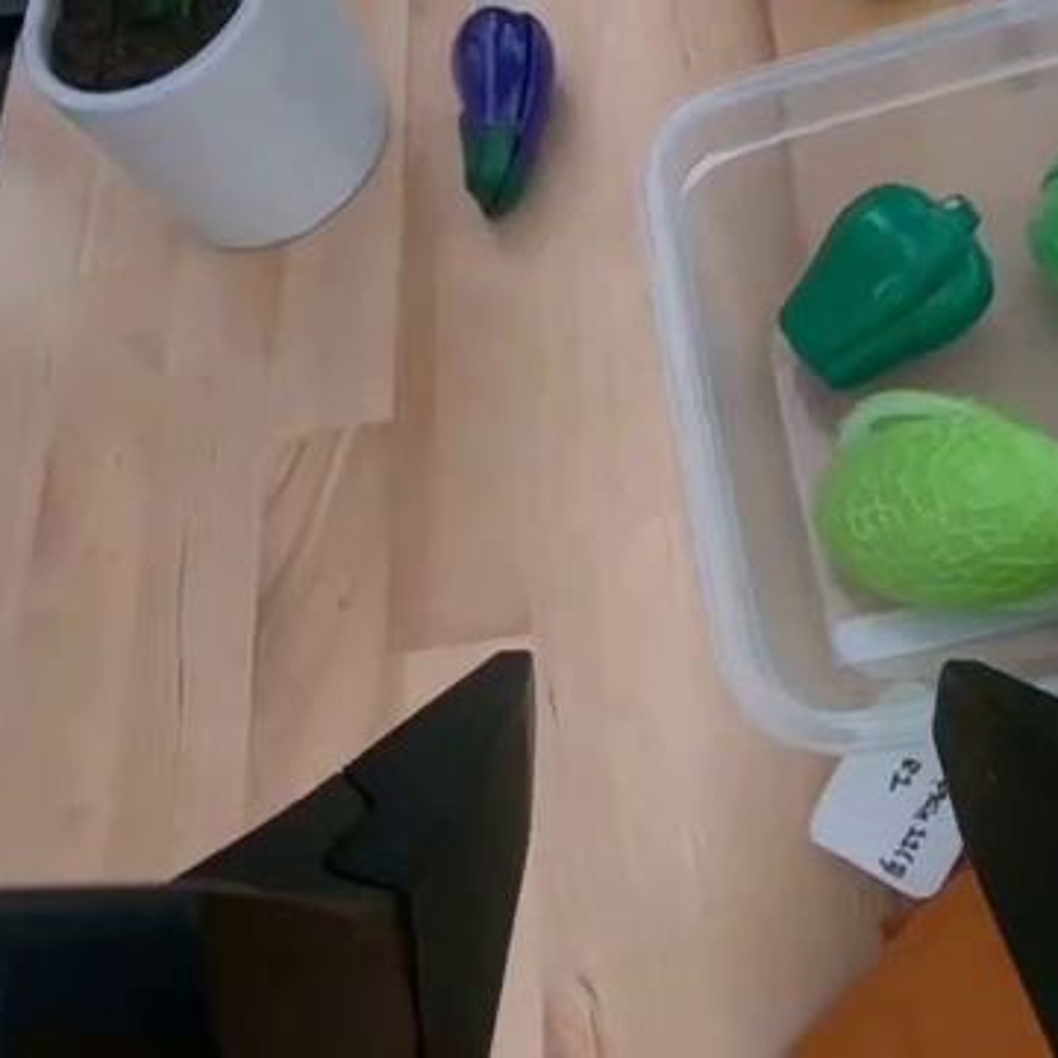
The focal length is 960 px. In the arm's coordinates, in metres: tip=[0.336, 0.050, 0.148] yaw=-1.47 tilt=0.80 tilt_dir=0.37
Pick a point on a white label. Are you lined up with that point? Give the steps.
White label: at (883, 827)
Spot straight below the gripper: (822, 830)
Error right in the picture ≈ 0.015 m
Error up in the picture ≈ -0.001 m
Picture right, in the arm's axes = (cos(yaw), sin(yaw)) = (cos(-1.47), sin(-1.47)) = (0.101, -0.995)
Picture up, in the arm's axes = (-sin(yaw), cos(yaw)) = (0.995, 0.101)
Move = error right · picture right + error up · picture up = 0.015 · (0.101, -0.995) + (-0.001) · (0.995, 0.101) = (0.001, -0.015) m
Target = tip + move = (0.336, 0.050) + (0.001, -0.015) = (0.337, 0.035) m
Length of the move = √(0.001² + (-0.015)²) = 0.015 m
Lined up (within 0.02 m)? 0.015 < 0.02, so yes
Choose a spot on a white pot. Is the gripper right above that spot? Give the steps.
White pot: at (248, 133)
Spot straight below the gripper: (822, 830)
Error right in the picture ≈ -0.166 m
Error up in the picture ≈ 0.217 m
Picture right, in the arm's axes = (cos(yaw), sin(yaw)) = (cos(-1.47), sin(-1.47)) = (0.101, -0.995)
Picture up, in the arm's axes = (-sin(yaw), cos(yaw)) = (0.995, 0.101)
Move = error right · picture right + error up · picture up = -0.166 · (0.101, -0.995) + 0.217 · (0.995, 0.101) = (0.199, 0.187) m
Target = tip + move = (0.336, 0.050) + (0.199, 0.187) = (0.535, 0.237) m
Length of the move = √(0.199² + 0.187²) = 0.273 m
Lined up (within 0.02 m)? 0.273 ≥ 0.02, so no
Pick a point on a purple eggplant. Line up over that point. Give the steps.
Purple eggplant: at (504, 42)
Spot straight below the gripper: (822, 830)
Error right in the picture ≈ -0.084 m
Error up in the picture ≈ 0.252 m
Picture right, in the arm's axes = (cos(yaw), sin(yaw)) = (cos(-1.47), sin(-1.47)) = (0.101, -0.995)
Picture up, in the arm's axes = (-sin(yaw), cos(yaw)) = (0.995, 0.101)
Move = error right · picture right + error up · picture up = -0.084 · (0.101, -0.995) + 0.252 · (0.995, 0.101) = (0.242, 0.109) m
Target = tip + move = (0.336, 0.050) + (0.242, 0.109) = (0.578, 0.159) m
Length of the move = √(0.242² + 0.109²) = 0.265 m
Lined up already (within 0.02 m)? 0.265 ≥ 0.02, so no
